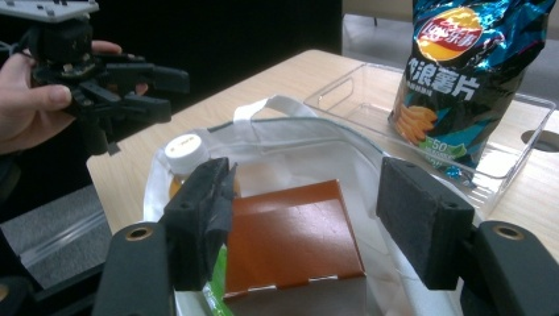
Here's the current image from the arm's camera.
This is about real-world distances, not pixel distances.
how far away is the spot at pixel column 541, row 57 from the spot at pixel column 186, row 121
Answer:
about 220.7 cm
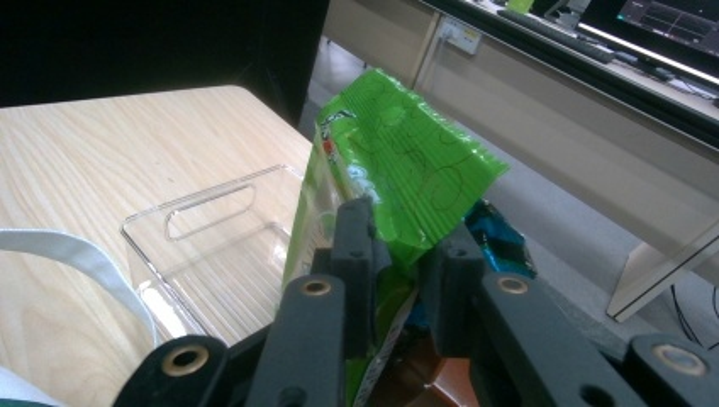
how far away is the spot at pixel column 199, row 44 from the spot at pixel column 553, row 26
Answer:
about 139.7 cm
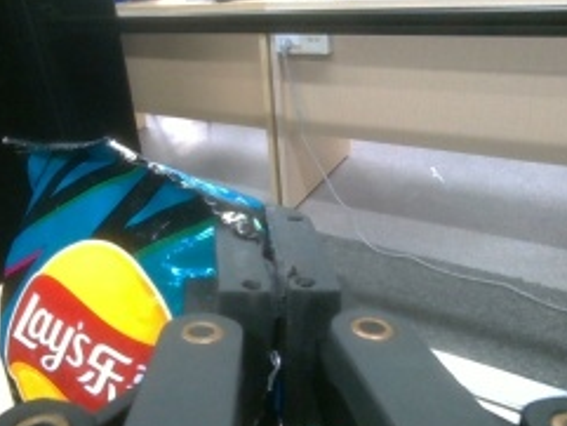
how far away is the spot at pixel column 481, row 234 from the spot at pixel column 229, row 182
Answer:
about 95.9 cm
